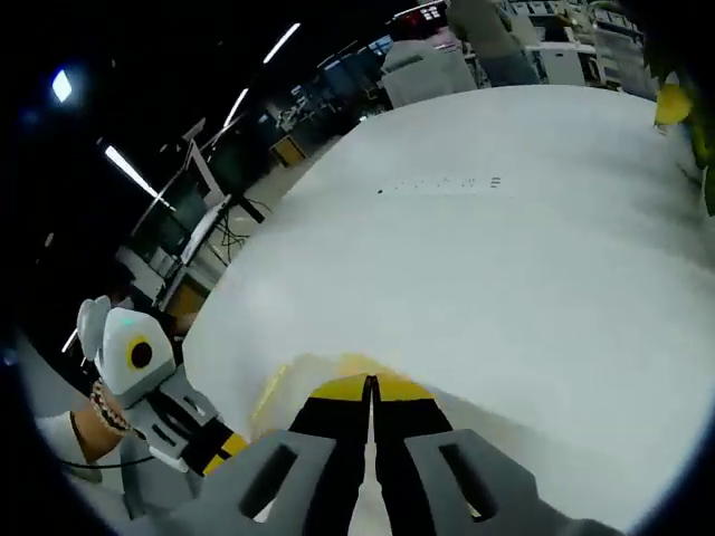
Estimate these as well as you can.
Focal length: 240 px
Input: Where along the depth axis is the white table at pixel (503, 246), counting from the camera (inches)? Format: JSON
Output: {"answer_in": 8.9}
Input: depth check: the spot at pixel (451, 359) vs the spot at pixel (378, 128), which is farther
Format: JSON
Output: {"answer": "spot at pixel (378, 128)"}
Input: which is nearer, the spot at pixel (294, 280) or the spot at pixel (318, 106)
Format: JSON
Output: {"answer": "spot at pixel (294, 280)"}
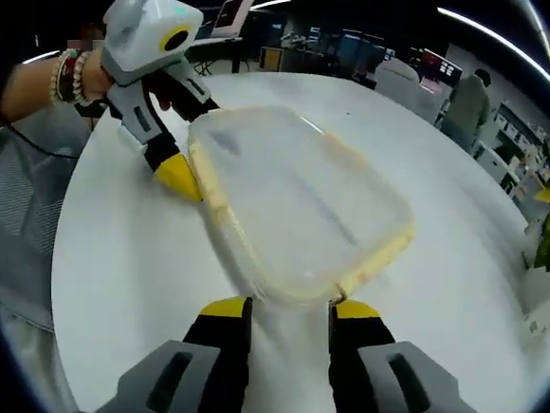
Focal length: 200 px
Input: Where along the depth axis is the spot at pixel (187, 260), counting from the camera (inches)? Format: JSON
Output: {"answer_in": 5.7}
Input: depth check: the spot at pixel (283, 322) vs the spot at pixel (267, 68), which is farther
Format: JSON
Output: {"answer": "spot at pixel (267, 68)"}
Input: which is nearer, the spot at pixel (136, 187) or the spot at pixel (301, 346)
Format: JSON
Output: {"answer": "spot at pixel (301, 346)"}
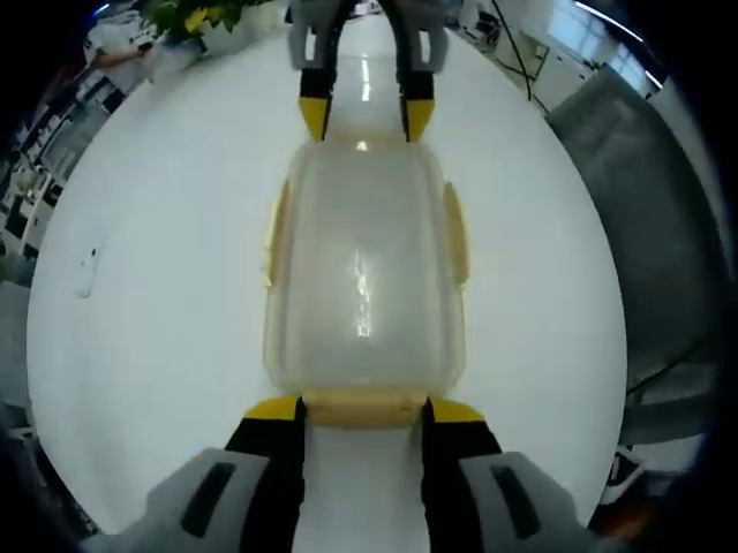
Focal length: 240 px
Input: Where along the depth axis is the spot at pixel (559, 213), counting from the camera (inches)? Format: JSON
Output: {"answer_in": 6.3}
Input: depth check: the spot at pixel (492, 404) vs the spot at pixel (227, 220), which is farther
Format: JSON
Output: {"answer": "spot at pixel (227, 220)"}
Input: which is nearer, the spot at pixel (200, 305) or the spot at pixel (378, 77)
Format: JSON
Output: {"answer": "spot at pixel (200, 305)"}
